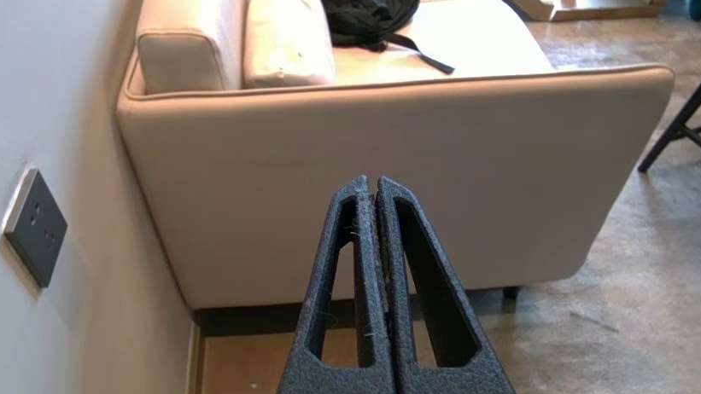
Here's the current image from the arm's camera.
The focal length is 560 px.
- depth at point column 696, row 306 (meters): 1.352
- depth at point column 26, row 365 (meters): 0.478
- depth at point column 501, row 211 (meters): 1.024
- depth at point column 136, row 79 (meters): 0.811
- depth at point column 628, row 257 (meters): 1.457
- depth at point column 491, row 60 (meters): 1.336
